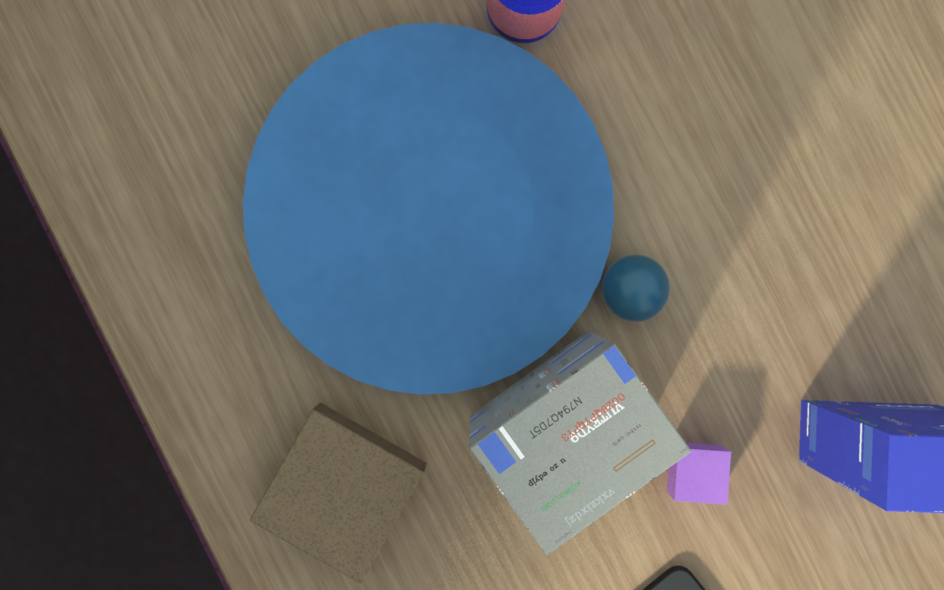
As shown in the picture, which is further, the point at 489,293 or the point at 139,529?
the point at 139,529

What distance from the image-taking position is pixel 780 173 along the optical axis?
843mm

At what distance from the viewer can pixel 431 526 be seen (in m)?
0.848

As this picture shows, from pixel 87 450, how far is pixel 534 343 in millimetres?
706

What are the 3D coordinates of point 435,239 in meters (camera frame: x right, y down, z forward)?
(-0.024, -0.036, 0.841)

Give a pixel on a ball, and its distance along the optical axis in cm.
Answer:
(636, 287), 80.2 cm

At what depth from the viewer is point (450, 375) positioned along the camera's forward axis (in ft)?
2.708

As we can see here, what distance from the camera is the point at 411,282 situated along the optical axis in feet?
2.760

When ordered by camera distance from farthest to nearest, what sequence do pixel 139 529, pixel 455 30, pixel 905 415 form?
pixel 139 529
pixel 455 30
pixel 905 415

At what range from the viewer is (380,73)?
82.9 centimetres

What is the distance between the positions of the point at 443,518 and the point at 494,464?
175 millimetres

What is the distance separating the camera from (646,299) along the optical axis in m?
0.804

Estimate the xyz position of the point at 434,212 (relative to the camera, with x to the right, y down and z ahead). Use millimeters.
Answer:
(-24, -53, 840)

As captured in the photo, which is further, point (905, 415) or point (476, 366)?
point (476, 366)

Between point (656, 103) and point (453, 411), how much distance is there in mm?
240

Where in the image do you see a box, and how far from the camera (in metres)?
[574,439], 0.684 metres

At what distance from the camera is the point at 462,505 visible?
2.780ft

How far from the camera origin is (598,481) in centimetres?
68.5

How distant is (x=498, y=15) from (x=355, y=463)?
28.9 centimetres
